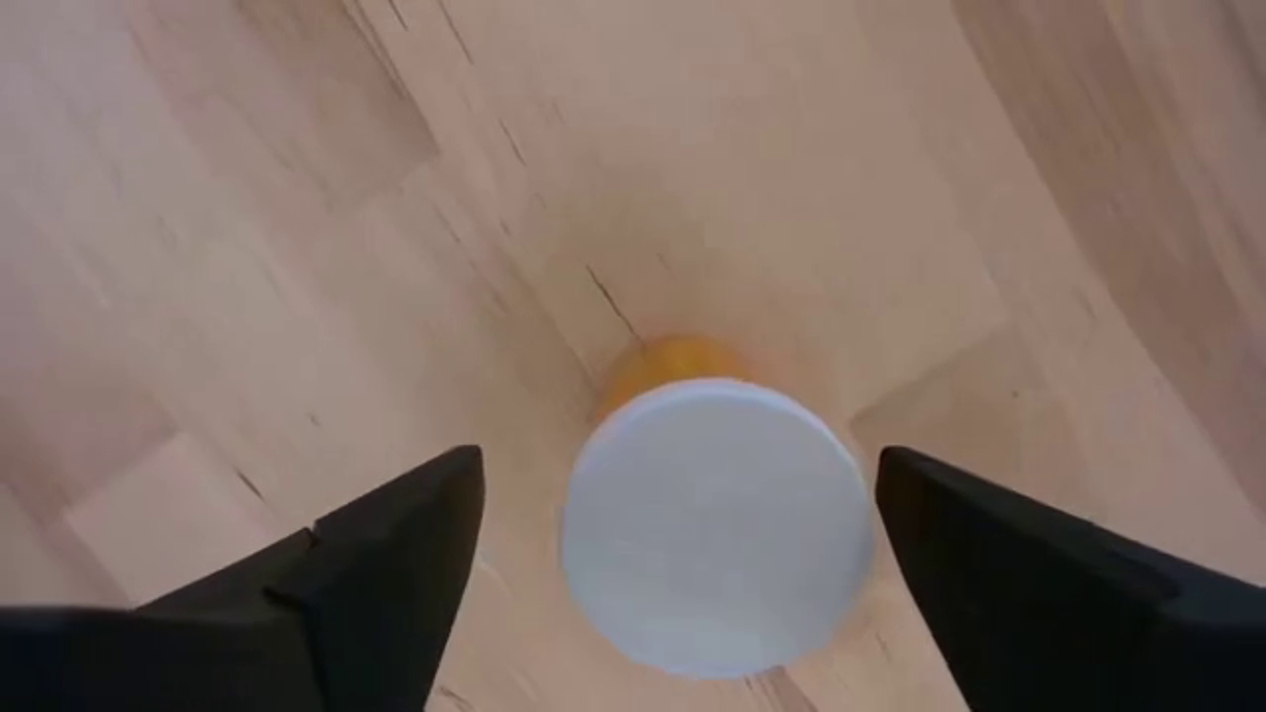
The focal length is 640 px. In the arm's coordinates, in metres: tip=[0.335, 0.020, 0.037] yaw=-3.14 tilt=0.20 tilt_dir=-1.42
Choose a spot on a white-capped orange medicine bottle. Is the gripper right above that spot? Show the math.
White-capped orange medicine bottle: at (717, 519)
Going straight down, the gripper lands at: (691, 469)
Offset right in the image ≈ 0.002 m
Offset up in the image ≈ 0.000 m
Image right, in the arm's axes = (cos(yaw), sin(yaw)) = (cos(-3.14), sin(-3.14)) = (-1.000, -0.002)
Image up, in the arm's axes = (-sin(yaw), cos(yaw)) = (0.002, -1.000)
Move = offset right × image right + offset up × image up = 0.002 × (-1.000, -0.002) + 0.000 × (0.002, -1.000) = (-0.002, 0.000) m
New position = tip + move = (0.335, 0.020) + (-0.002, 0.000) = (0.333, 0.020) m
Length of the move = √((-0.002)² + 0.000²) = 0.002 m
Lined up (within 0.02 m)? 0.002 < 0.02, so yes
